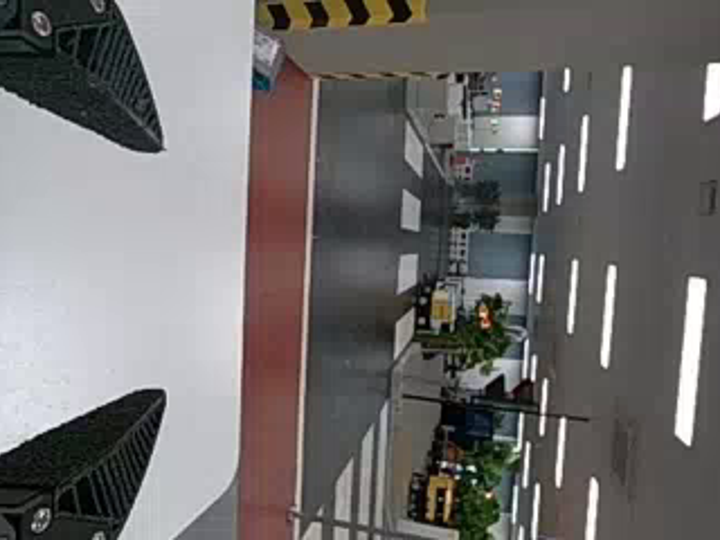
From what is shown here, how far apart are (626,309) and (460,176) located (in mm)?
8290

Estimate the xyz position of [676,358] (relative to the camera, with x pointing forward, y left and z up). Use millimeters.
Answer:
(4150, -2688, -756)

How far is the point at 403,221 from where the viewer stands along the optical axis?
7161mm

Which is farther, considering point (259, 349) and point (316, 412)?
point (316, 412)

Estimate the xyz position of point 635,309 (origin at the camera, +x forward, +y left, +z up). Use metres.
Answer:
(5.295, -2.987, -0.426)

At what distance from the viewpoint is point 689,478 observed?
12.156ft

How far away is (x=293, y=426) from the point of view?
10.633 feet

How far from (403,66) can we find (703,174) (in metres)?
2.687

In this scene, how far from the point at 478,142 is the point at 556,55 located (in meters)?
10.714

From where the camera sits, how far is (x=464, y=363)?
9.562m

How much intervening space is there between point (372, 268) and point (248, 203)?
2972 mm

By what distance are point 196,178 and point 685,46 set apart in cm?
271.9

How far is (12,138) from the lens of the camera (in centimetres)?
31.1

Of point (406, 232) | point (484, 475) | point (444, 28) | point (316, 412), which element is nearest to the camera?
point (444, 28)

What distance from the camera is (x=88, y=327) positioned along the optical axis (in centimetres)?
38.4

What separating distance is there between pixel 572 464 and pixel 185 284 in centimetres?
865.9

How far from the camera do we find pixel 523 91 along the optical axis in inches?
478.86

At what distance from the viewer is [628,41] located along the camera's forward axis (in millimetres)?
2346

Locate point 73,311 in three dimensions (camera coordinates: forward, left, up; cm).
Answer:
(36.8, 21.9, -3.2)

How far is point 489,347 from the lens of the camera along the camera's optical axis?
377.06 inches

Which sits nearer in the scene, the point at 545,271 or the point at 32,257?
the point at 32,257

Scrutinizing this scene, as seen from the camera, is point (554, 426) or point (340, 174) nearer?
point (340, 174)

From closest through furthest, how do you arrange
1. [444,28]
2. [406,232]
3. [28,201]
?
1. [28,201]
2. [444,28]
3. [406,232]
